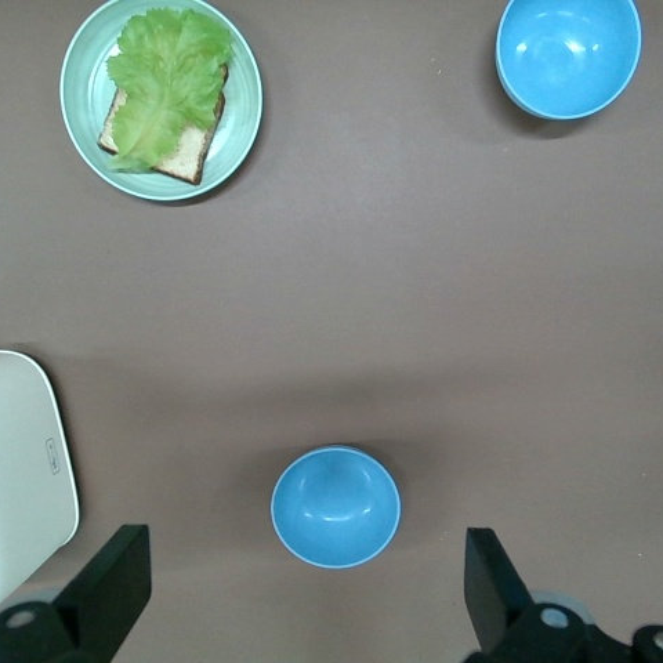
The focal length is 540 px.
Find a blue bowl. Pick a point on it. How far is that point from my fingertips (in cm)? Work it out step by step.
Where the fingertips would meet: at (310, 539), depth ≈ 16.4 cm
Blue bowl: at (336, 508), depth ≈ 59.9 cm
Forward = object depth - fingertip depth = 59.9 - 16.4 = 43.5 cm
Right of the fingertips ≈ 0.2 cm
Down from the fingertips ≈ 13.0 cm
Total distance = √(forward² + right² + down²) = √(43.5² + 0.2² + 13.0²) = 45.4 cm
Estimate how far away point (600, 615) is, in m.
0.630
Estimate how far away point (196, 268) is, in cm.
57.3
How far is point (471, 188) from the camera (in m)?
0.560
